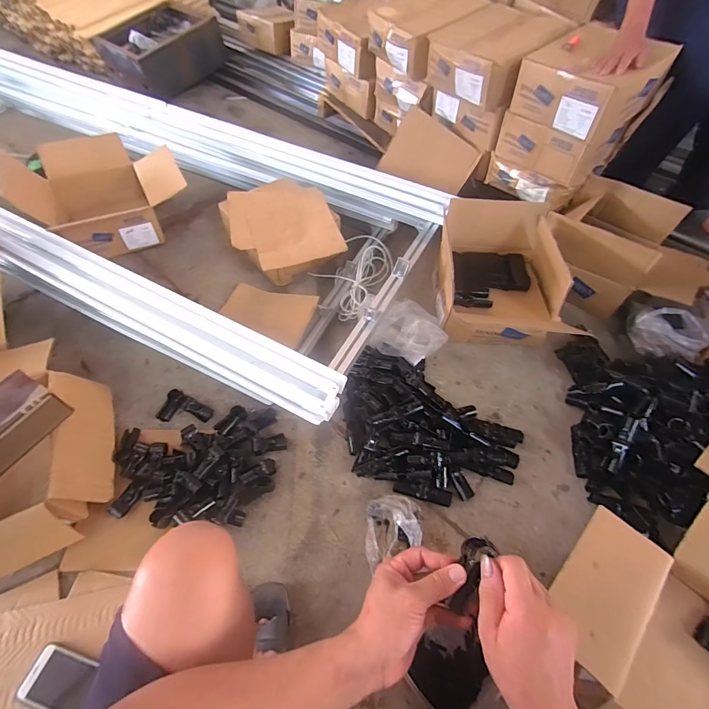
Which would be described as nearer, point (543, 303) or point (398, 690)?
point (398, 690)

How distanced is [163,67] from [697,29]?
86.62 inches

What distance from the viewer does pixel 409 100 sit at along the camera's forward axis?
1.370 metres

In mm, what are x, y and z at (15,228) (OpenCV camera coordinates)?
(-935, -347, 1012)

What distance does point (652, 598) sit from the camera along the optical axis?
24.49 inches

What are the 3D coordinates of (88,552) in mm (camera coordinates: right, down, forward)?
(-529, 394, 732)

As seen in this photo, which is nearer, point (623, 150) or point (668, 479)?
point (668, 479)

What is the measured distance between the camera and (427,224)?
117.4cm

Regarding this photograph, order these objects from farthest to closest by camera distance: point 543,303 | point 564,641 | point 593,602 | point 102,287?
point 543,303 → point 102,287 → point 593,602 → point 564,641

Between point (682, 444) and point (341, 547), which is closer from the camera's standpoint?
point (341, 547)

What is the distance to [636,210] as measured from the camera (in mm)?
1160

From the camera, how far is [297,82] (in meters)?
2.118

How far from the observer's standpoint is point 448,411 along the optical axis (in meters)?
0.876

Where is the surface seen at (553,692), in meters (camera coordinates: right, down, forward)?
(0.175, 0.298, 0.323)

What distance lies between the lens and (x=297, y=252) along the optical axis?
1.090 meters

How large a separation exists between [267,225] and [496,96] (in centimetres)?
82.7

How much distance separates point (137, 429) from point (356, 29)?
1668 mm

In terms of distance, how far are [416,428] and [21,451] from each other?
795 mm

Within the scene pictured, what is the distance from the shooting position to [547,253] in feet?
3.413

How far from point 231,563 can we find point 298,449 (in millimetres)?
461

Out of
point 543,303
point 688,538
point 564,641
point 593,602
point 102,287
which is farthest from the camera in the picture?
point 543,303

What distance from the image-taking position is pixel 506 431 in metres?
0.887

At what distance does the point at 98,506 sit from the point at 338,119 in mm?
1717
